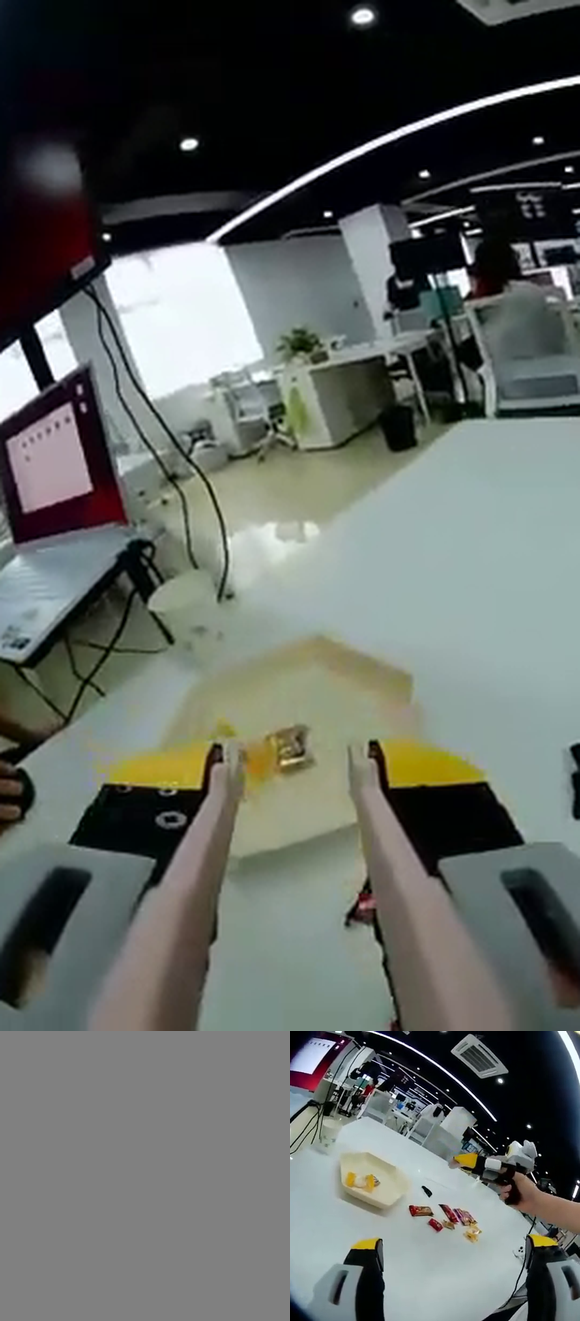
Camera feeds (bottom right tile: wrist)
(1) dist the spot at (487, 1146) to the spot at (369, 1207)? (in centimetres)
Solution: ~536.9 centimetres
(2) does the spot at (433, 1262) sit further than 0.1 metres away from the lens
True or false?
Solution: True
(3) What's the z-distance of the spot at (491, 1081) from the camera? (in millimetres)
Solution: Depth: 2457 millimetres.
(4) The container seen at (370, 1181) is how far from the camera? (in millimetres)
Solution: 299 millimetres, roughly.
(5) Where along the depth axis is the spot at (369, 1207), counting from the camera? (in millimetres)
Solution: Roughly 254 millimetres from the viewpoint.
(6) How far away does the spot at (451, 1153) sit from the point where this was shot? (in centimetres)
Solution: Close to 140.5 centimetres.
